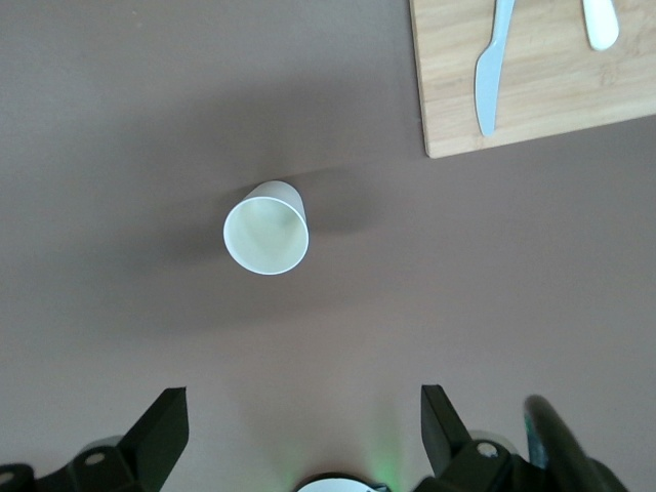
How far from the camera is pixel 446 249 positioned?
17.72 inches

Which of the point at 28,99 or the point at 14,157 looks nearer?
the point at 28,99

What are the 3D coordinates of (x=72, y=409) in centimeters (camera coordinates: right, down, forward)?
(-36.5, 22.9, 55.5)

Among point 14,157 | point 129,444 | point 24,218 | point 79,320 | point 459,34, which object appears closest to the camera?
point 129,444

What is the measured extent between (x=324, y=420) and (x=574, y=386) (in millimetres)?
353

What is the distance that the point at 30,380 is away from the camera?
532mm

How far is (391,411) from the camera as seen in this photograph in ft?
1.847

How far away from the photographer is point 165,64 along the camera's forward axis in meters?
0.363

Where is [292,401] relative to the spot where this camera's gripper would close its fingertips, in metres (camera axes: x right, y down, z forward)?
(-0.042, 0.155, 0.388)

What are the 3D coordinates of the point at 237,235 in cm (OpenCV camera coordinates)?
(-8.8, -1.2, 37.6)

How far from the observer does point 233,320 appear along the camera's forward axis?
0.491 m

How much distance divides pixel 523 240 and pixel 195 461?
22.31 inches

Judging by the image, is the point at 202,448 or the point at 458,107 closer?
the point at 458,107

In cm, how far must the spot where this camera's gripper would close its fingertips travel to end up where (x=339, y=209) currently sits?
28.4

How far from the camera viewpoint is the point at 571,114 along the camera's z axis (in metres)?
0.374

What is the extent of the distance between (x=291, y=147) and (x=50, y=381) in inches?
18.18

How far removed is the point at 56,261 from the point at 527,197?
0.532 metres

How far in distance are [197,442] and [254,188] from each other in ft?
1.340

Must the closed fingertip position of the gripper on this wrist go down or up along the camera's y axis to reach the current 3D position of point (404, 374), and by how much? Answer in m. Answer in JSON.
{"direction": "down", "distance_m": 0.111}

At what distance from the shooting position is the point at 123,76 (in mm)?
367

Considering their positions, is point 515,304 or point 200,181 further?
point 515,304

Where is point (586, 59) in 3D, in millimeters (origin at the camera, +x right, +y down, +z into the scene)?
(232, -170, 355)

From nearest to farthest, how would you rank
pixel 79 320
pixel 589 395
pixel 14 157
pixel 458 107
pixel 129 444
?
1. pixel 129 444
2. pixel 458 107
3. pixel 14 157
4. pixel 79 320
5. pixel 589 395

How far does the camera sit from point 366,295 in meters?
0.477

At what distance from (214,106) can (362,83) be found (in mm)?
143

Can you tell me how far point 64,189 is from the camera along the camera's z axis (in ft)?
1.361

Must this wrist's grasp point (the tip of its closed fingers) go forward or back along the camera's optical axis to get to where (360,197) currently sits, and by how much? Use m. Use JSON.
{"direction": "forward", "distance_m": 0.258}
